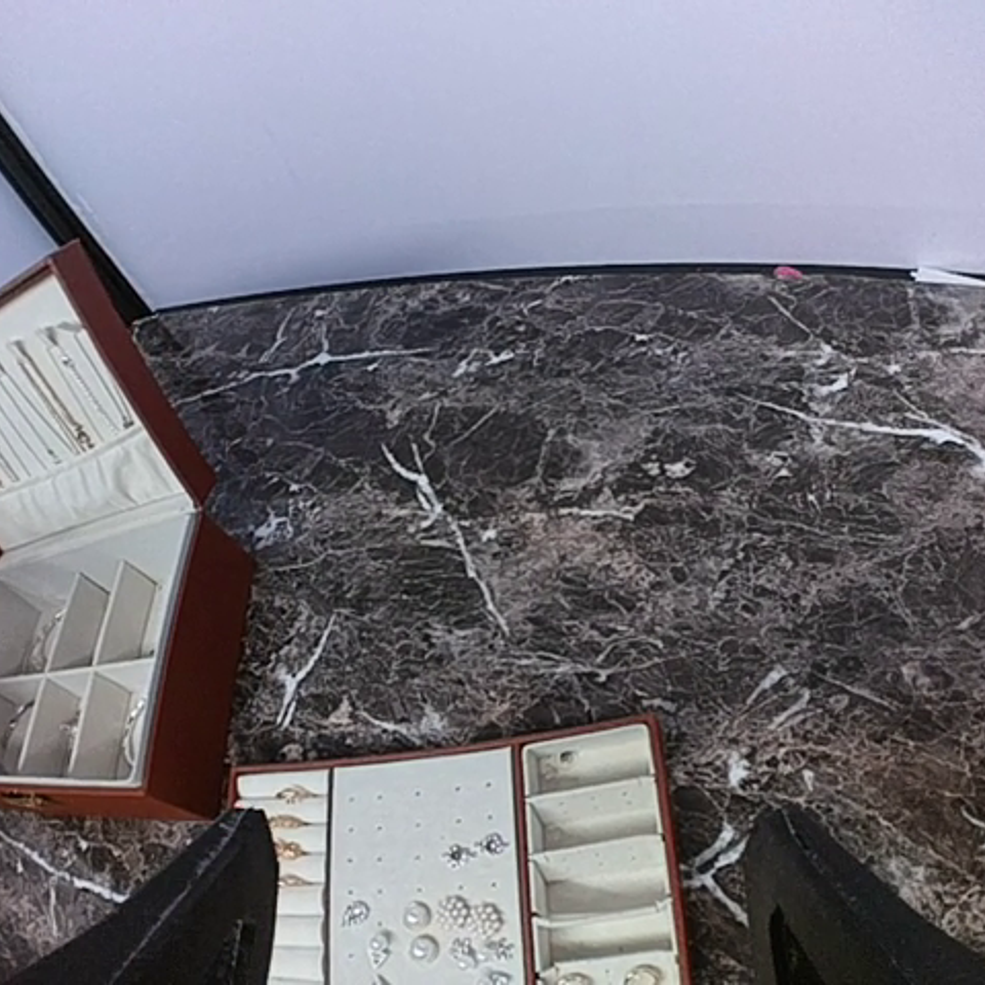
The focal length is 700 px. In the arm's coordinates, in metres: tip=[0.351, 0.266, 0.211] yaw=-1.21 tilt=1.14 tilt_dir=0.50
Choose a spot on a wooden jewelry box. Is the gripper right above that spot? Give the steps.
Wooden jewelry box: pixel (516, 860)
Where the gripper would land: (655, 915)
Offset right in the picture ≈ -0.054 m
Offset up in the picture ≈ 0.027 m
Picture right, in the arm's axes = (cos(yaw), sin(yaw)) = (cos(-1.21), sin(-1.21)) = (0.353, -0.936)
Picture up, in the arm's axes = (-sin(yaw), cos(yaw)) = (0.936, 0.353)
Move = offset right × picture right + offset up × picture up = -0.054 × (0.353, -0.936) + 0.027 × (0.936, 0.353) = (0.006, 0.060) m
Goal = tip + move = (0.351, 0.266) + (0.006, 0.060) = (0.357, 0.326) m
Length of the move = √(0.006² + 0.060²) = 0.060 m
Lined up (within 0.02 m)? 0.060 ≥ 0.02, so no
